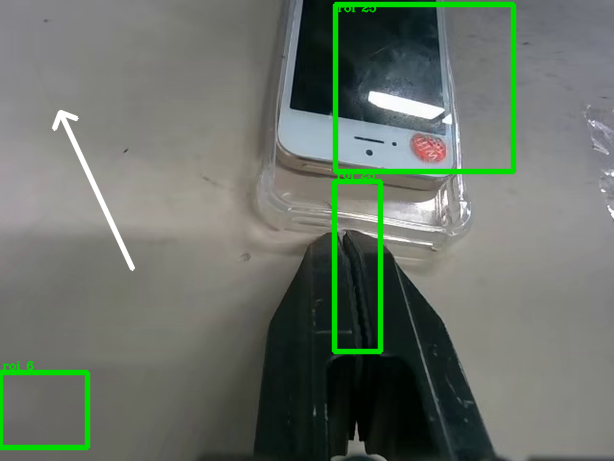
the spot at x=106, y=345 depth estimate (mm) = 85
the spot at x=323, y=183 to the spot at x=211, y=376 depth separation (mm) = 27
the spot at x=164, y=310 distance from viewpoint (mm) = 90
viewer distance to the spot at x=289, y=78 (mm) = 119
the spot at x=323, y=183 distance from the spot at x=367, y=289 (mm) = 48
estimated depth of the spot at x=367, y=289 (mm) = 71
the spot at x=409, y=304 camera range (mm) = 68
